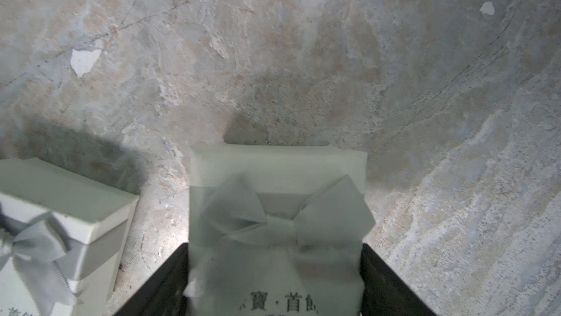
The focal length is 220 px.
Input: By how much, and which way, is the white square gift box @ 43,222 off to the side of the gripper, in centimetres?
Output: About 10.9 centimeters to the left.
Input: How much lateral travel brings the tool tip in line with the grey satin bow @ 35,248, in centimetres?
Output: For the grey satin bow @ 35,248: 11.4 centimeters to the left.
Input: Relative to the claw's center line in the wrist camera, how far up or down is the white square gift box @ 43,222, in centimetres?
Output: 0.6 centimeters up relative to the gripper axis.
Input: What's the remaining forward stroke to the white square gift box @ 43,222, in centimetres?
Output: Approx. 1.1 centimeters.
